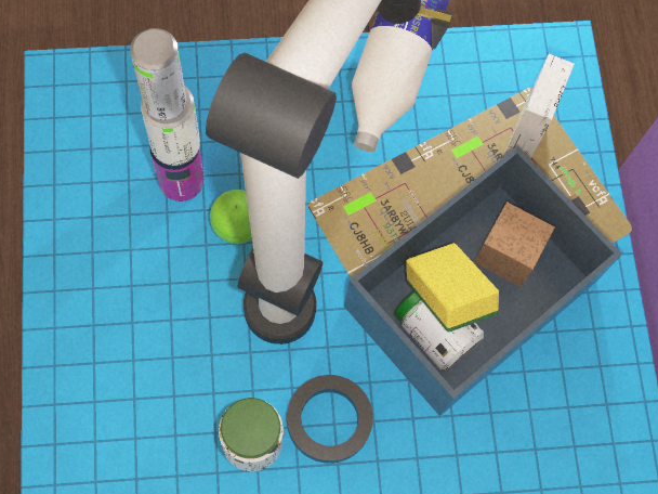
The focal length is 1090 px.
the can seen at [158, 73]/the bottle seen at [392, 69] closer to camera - the can
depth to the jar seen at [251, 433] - 1.34 metres
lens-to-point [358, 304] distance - 1.44 metres
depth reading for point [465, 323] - 1.38 metres
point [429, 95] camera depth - 1.63 metres
